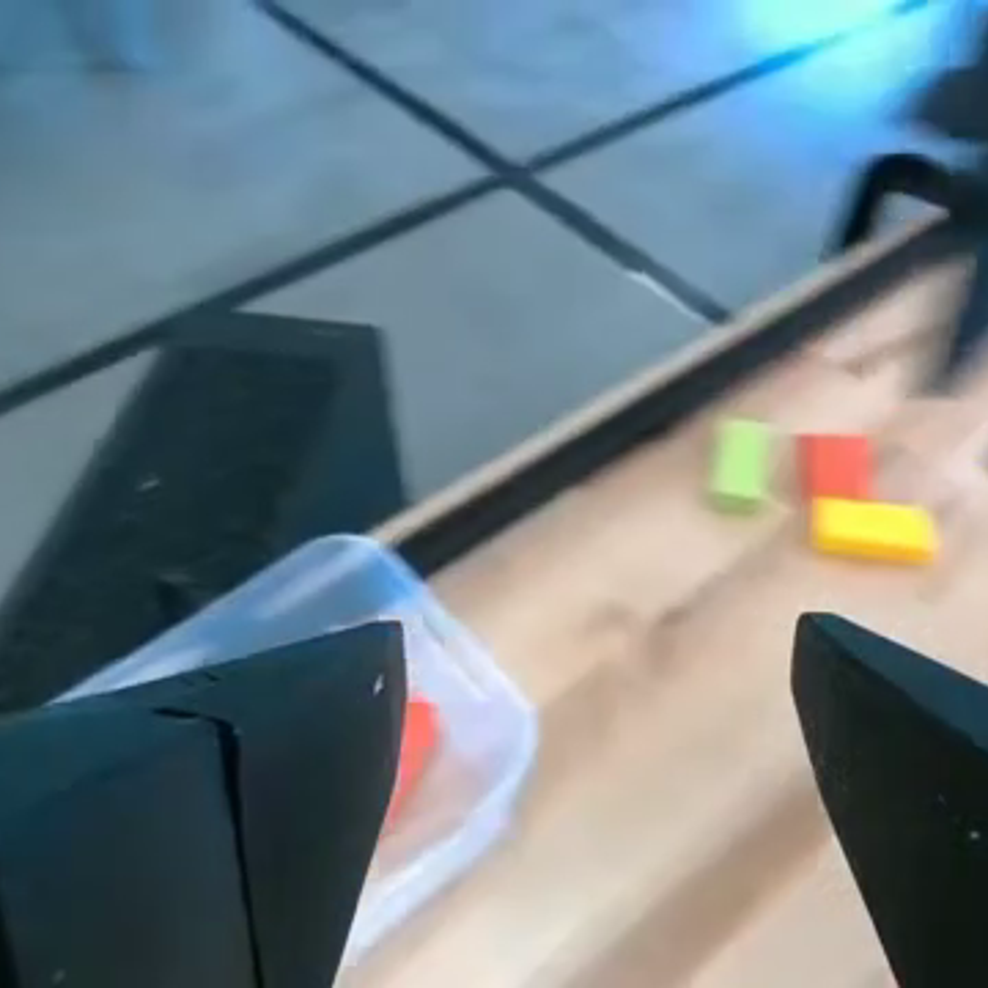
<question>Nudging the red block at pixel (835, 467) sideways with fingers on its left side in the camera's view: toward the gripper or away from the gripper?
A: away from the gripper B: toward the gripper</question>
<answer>A: away from the gripper</answer>
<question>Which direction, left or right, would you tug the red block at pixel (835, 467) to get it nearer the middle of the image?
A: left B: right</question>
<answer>A: left</answer>
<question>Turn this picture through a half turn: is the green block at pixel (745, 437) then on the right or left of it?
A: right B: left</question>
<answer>B: left</answer>
